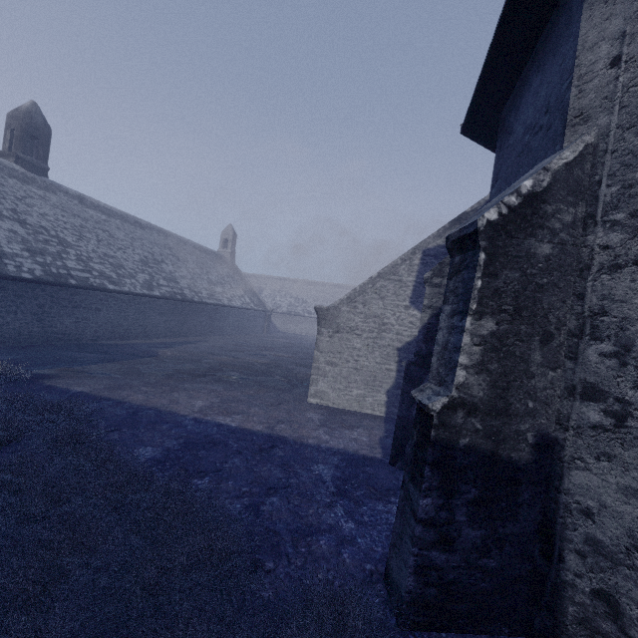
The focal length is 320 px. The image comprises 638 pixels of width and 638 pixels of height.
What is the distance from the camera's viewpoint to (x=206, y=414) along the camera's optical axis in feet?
27.6

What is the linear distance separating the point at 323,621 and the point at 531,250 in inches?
156

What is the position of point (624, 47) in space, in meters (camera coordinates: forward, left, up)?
(3.10, -2.97, 2.64)

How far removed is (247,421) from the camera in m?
8.30

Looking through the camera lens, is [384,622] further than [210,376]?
No

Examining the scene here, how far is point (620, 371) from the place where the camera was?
2.88m

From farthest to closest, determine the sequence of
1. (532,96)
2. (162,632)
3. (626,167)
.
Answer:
1. (532,96)
2. (626,167)
3. (162,632)

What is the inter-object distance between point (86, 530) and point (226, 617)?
1874 millimetres

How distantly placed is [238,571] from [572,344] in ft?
13.5

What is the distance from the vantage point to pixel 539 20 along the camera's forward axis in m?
4.34

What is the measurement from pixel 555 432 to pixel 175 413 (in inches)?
311

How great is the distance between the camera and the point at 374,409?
1054 cm

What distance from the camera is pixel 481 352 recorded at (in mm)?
3150

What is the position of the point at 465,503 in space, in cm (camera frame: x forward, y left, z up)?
(316, -145, -183)

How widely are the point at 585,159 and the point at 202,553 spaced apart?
5.62 m

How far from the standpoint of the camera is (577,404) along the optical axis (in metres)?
3.10

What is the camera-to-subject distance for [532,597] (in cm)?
321

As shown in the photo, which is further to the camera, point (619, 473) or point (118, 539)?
point (118, 539)

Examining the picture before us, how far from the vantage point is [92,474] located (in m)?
4.54

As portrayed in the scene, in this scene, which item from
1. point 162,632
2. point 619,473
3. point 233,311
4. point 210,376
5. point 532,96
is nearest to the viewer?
point 162,632

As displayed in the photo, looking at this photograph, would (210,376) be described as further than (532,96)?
Yes

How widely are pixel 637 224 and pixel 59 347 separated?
18640 millimetres

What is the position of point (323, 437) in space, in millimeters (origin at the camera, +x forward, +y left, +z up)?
(7914, -111, -2931)
